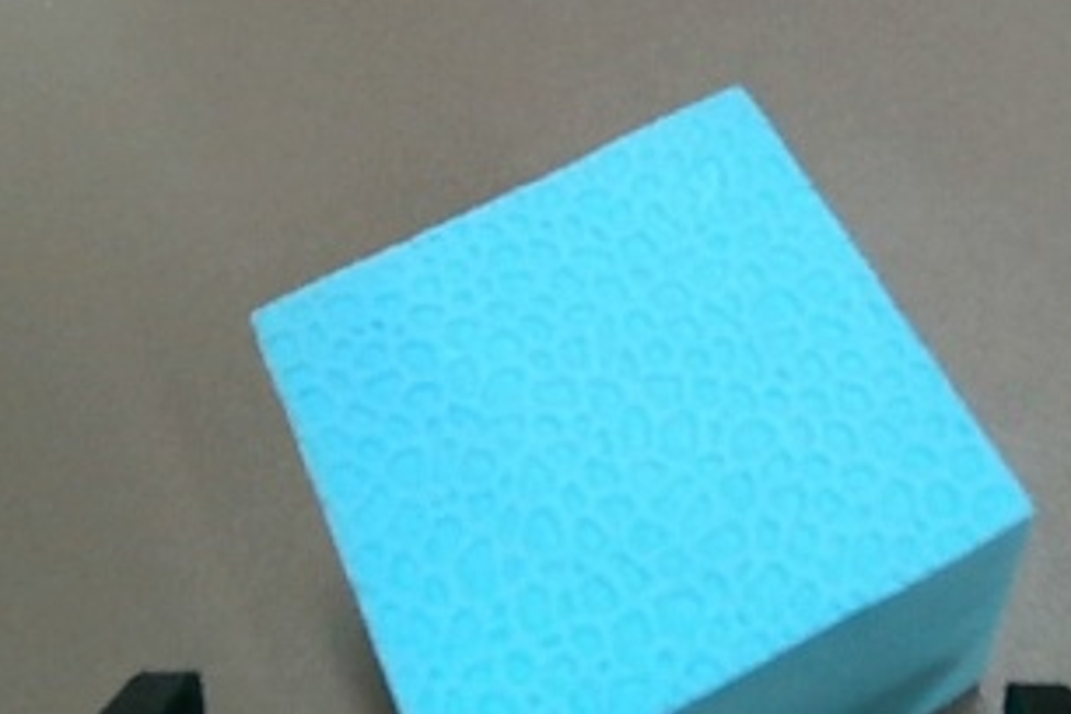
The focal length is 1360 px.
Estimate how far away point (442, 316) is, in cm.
13.9
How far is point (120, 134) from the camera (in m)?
0.235
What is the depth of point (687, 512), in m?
0.126
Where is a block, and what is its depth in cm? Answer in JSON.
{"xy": [677, 526], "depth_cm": 12.5}
